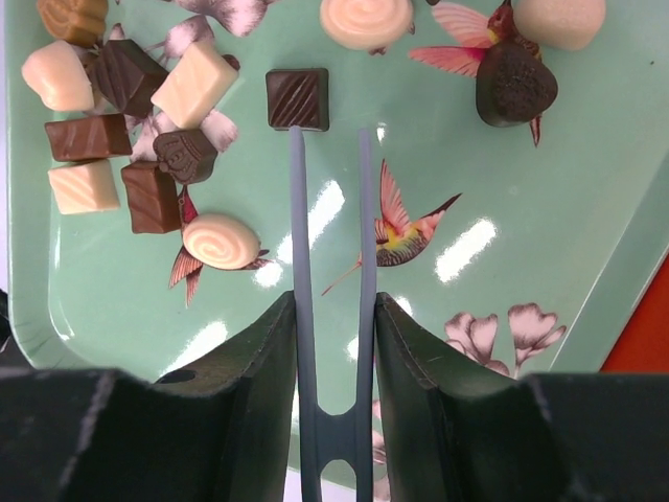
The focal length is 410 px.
Question: what depth is the green floral tray @ column 544, row 188 at
(in cm) Roughly is fine. Digits only.
Answer: 18

Question: Could you estimate how far pixel column 604, row 248 is from the camera (cm)? Roughly is fine. Digits only.
Answer: 19

Question: How far into the scene is pixel column 250, row 482, counting from the camera (cm)? Roughly is fine. Digits only.
Answer: 7

Question: Range to pixel column 627, row 35 (cm)? Roughly is fine. Digits only.
Answer: 16

Question: Please compute the straight-line distance between pixel column 140, row 275 and pixel column 443, row 225. (in cm) Roughly is fine. Digits only.
Answer: 17

Question: Distance between pixel column 604, row 248 and pixel column 627, row 35 please
(in cm) Roughly is fine. Digits only.
Answer: 9

Question: What's the camera's distance to pixel column 140, row 275 (cm)? Roughly is fine. Digits only.
Answer: 23

Question: Estimate the camera's range to pixel column 352, row 282. (in cm) Roughly is fine. Digits only.
Answer: 21

